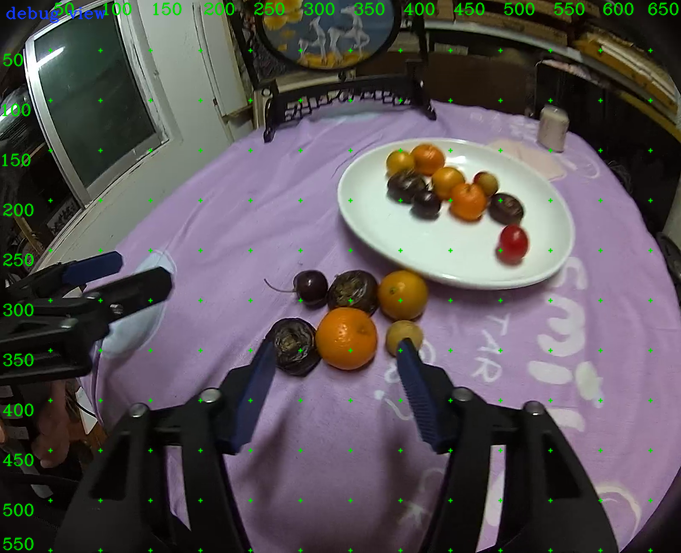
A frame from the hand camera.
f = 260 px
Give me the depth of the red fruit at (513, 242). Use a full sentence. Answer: The distance from the camera to the red fruit at (513, 242) is 0.183m.
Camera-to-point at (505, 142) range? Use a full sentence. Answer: The depth of the point at (505, 142) is 0.369m.
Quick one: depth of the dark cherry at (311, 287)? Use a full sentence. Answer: In this image, the depth of the dark cherry at (311, 287) is roughly 0.199m.
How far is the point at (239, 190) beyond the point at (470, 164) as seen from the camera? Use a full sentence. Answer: The difference in camera distance, the point at (239, 190) minus the point at (470, 164), is 0.069m.
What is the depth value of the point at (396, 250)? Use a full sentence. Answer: The distance from the camera to the point at (396, 250) comes out to 0.228m.
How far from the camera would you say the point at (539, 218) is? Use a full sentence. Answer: In this image, the depth of the point at (539, 218) is roughly 0.219m.
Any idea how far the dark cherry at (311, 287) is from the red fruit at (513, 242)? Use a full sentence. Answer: The dark cherry at (311, 287) and the red fruit at (513, 242) sit about 0.172m from each other.
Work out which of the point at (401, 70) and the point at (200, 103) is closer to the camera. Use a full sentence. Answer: In this photo, of the point at (401, 70) and the point at (200, 103), the one closer to the camera is the point at (401, 70).
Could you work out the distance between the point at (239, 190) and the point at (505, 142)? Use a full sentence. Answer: A string stretched from the point at (239, 190) to the point at (505, 142) would measure 0.481m.
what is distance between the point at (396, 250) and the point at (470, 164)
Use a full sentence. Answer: Between the point at (396, 250) and the point at (470, 164), the distance is 0.196m.
